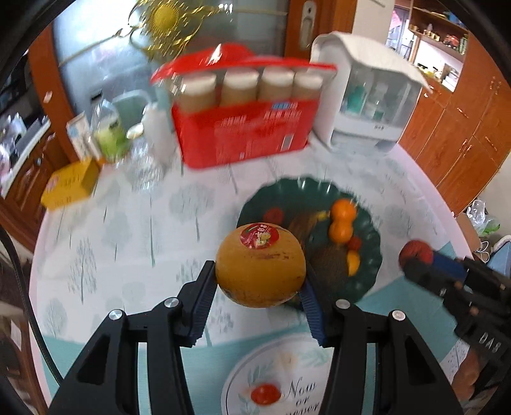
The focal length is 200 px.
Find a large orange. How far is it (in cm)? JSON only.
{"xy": [259, 265], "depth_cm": 9.3}
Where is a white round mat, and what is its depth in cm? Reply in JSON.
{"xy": [287, 367], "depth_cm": 20.4}
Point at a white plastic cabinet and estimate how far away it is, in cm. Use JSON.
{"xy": [367, 105], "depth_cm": 35.6}
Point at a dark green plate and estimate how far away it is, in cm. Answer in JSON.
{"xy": [372, 255], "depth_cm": 27.8}
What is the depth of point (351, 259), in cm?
26.3
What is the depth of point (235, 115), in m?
0.295
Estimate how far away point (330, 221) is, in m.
0.323
